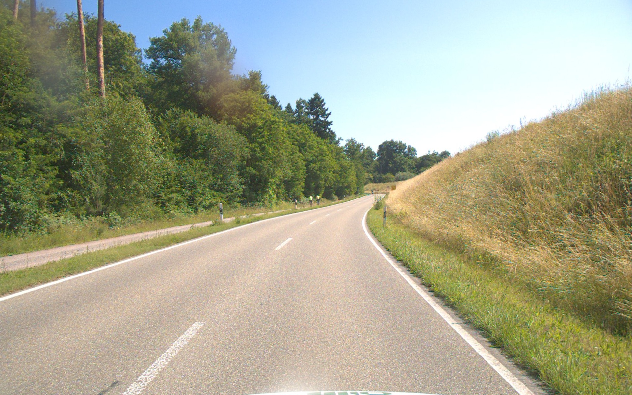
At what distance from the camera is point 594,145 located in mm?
14537

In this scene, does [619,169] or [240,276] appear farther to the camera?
[619,169]

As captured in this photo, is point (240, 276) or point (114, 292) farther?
point (240, 276)

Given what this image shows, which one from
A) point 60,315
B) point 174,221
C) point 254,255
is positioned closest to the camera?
point 60,315

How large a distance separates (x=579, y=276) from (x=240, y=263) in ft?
22.3

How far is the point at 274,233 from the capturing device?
2068 cm

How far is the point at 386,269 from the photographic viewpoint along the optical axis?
1125 cm

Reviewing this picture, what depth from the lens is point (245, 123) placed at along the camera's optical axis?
55.7 metres

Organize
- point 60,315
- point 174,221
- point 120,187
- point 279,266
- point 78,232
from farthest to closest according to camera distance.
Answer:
point 174,221
point 120,187
point 78,232
point 279,266
point 60,315

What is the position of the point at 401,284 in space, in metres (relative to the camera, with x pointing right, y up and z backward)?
(1.42, -1.51, -9.36)

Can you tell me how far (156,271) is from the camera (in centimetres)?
1042

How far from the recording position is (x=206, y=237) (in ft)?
60.1

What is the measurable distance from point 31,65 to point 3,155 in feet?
15.9

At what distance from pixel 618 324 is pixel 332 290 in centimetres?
406

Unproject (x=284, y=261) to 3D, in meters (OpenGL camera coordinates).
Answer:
(-0.84, -1.48, -12.22)

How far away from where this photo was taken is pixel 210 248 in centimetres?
1477

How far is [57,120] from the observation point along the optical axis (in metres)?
23.6

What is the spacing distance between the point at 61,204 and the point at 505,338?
23902 mm

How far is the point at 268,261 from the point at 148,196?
30.3m

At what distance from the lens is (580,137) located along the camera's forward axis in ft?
48.6

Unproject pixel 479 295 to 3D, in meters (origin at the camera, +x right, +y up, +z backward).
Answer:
(2.24, -1.36, -7.54)

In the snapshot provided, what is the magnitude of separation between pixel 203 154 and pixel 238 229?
88.1 feet

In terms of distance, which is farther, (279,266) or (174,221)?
(174,221)
